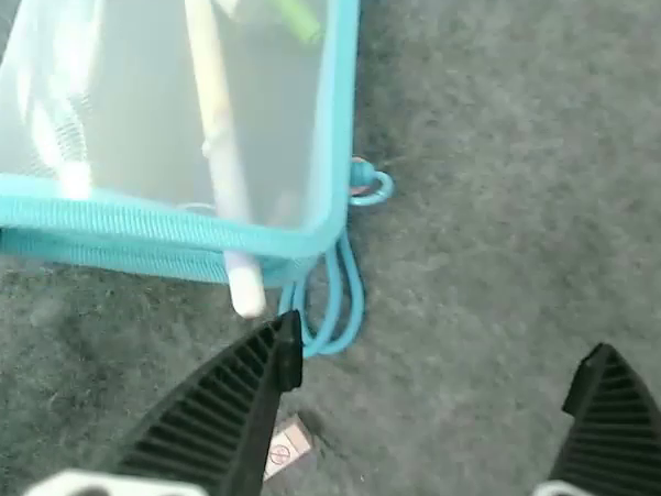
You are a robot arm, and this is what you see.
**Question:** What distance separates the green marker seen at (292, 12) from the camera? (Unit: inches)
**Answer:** Its depth is about 9.4 in.

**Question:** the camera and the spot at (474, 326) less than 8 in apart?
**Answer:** no

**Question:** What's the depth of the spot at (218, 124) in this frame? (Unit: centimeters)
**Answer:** I'd say 20.2 cm.

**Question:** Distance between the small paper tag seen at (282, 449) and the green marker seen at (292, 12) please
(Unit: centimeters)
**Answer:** Estimated: 21.3 cm.

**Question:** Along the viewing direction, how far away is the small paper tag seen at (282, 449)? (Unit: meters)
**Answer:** 0.249 m.

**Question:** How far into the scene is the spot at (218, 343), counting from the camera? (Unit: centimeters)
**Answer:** The camera is 26.0 cm from the spot at (218, 343).

